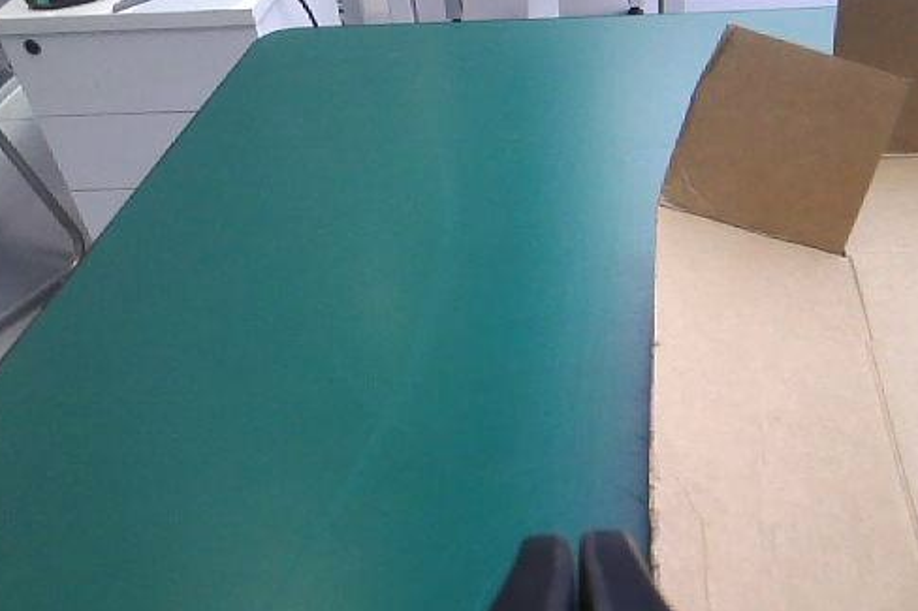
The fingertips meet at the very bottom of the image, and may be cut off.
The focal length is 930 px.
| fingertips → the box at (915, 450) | 0.277 meters |
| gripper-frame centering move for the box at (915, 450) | right 0.136 meters; down 0.090 meters |
